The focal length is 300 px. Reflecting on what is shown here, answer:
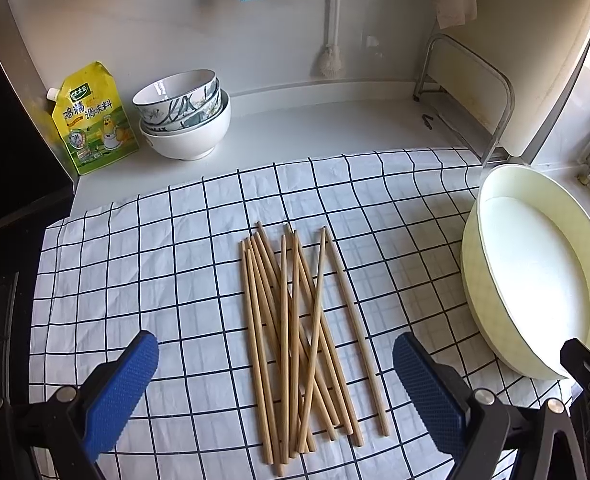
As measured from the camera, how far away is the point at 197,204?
0.35m

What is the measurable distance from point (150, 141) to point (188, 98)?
0.09 metres

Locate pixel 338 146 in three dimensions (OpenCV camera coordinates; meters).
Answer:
(0.068, -0.143, 0.431)

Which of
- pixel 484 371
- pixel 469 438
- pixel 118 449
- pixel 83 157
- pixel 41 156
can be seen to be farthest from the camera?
pixel 83 157

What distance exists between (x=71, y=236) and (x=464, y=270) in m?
0.51

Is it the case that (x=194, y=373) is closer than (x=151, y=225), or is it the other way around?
(x=194, y=373)

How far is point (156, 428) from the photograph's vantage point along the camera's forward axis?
217 millimetres

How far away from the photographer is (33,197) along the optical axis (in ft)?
1.20

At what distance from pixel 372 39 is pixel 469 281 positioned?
41.3 cm

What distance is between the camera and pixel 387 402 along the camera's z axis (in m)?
0.24

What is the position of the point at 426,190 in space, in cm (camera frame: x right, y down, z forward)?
(18.5, -7.0, 38.0)

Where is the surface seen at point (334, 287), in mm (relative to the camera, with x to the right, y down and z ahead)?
(42, 50, 306)

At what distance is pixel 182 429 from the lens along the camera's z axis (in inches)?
8.68

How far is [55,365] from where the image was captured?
23.3cm

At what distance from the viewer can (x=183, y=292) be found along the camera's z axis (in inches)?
11.72

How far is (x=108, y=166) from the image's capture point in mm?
416

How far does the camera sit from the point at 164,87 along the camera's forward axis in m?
0.36

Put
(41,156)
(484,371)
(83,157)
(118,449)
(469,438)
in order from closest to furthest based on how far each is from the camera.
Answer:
(469,438) < (118,449) < (484,371) < (41,156) < (83,157)

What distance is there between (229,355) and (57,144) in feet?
1.39

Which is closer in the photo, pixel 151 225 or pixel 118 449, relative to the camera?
pixel 118 449

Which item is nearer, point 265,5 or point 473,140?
point 265,5

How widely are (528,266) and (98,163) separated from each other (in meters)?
0.67

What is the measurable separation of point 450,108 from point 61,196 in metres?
0.73
